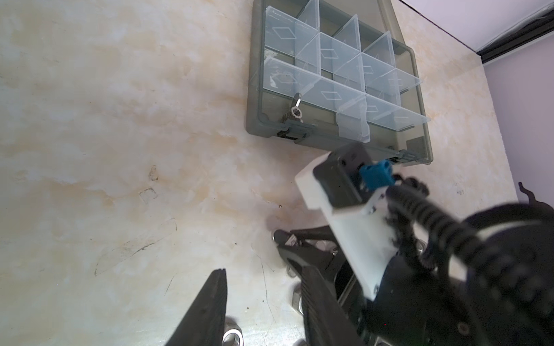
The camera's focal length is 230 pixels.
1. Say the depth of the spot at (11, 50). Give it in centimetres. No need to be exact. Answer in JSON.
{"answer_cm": 17}
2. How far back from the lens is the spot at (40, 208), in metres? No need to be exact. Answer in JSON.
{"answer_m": 0.17}
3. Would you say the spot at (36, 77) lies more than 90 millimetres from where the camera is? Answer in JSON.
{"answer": true}
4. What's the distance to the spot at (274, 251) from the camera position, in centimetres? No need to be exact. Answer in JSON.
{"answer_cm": 27}
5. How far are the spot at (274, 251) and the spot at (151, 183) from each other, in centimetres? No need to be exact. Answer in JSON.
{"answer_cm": 15}
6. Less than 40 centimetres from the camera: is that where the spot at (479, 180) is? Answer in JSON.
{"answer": false}
